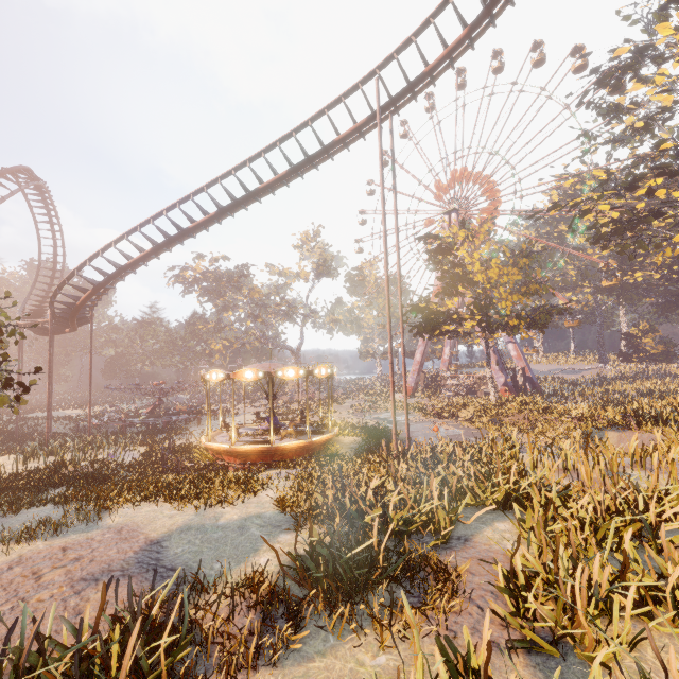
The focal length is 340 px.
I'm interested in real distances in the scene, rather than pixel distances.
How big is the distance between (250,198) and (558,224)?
70.9 m

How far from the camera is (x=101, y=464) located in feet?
57.2

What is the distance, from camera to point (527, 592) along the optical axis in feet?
16.6

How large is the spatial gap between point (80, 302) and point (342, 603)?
22.5m

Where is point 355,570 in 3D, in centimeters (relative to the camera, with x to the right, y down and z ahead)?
(29, 411, 605)

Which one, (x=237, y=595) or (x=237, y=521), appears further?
(x=237, y=521)

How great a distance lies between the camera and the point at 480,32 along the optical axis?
14188mm

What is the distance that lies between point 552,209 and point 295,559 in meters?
30.4

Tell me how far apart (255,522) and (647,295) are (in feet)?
216

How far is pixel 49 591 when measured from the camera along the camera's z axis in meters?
6.05

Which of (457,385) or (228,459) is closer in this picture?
(228,459)

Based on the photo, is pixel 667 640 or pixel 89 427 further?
pixel 89 427

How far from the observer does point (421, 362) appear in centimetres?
5056

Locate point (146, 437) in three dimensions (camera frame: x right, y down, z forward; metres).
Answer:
(-16.04, 8.18, 28.28)

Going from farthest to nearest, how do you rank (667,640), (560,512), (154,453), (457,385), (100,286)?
(457,385) → (154,453) → (100,286) → (560,512) → (667,640)

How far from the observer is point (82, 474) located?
14477 mm

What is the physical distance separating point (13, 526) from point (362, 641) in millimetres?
9632

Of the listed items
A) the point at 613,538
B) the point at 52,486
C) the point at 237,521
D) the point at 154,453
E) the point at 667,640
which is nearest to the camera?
the point at 667,640

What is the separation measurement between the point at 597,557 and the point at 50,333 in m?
27.7

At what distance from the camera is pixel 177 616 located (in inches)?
209

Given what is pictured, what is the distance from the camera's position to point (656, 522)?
21.4 ft

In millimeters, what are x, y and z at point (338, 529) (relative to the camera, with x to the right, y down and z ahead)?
(-11, 3907, 6965)

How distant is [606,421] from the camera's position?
63.5ft
